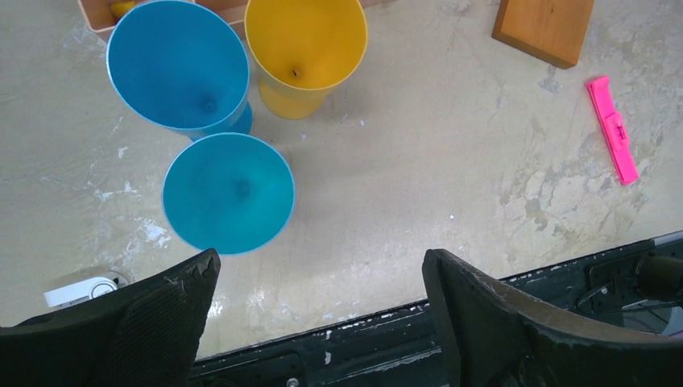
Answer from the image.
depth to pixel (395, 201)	17 inches.
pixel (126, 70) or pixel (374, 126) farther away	Pixel (374, 126).
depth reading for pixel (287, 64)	13 inches.
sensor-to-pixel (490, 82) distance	18 inches.
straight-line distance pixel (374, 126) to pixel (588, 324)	14 inches.
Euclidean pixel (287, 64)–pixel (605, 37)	18 inches.
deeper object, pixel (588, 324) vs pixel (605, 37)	Pixel (605, 37).
